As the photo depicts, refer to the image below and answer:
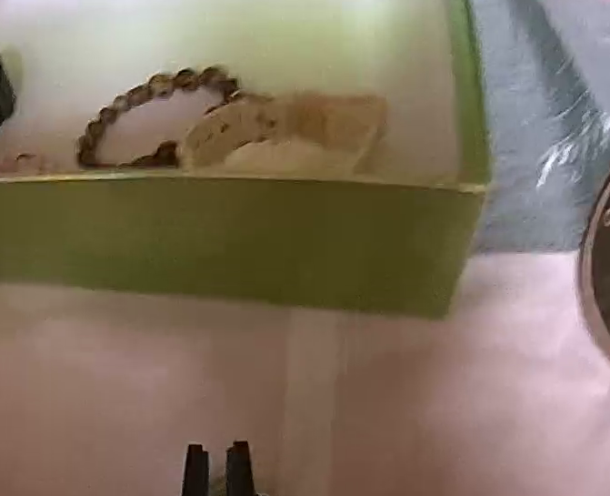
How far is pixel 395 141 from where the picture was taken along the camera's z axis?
0.207m

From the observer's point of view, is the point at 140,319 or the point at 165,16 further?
the point at 165,16

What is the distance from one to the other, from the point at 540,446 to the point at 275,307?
9.5 cm

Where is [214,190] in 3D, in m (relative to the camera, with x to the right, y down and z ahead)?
(-0.020, -0.013, 0.125)

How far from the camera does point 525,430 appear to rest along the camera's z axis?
0.505ft

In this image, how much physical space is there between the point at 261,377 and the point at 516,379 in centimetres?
8.0

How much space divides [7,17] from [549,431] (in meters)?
0.348

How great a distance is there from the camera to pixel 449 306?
16.4 cm

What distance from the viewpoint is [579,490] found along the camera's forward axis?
0.465ft

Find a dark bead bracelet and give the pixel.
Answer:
[154, 113]

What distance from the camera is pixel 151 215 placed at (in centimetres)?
13.7

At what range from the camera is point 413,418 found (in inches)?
6.28

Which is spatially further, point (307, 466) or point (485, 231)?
point (485, 231)

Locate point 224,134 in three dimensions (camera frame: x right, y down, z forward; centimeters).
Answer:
(-2.7, -4.0, 19.3)

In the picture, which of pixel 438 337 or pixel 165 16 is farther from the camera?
pixel 165 16

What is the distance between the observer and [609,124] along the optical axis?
0.594 ft

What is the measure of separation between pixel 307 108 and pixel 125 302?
0.093m

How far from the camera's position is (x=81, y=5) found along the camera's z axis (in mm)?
279
